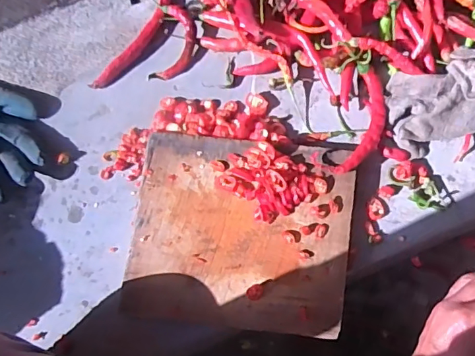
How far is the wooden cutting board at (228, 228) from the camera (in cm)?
52.3
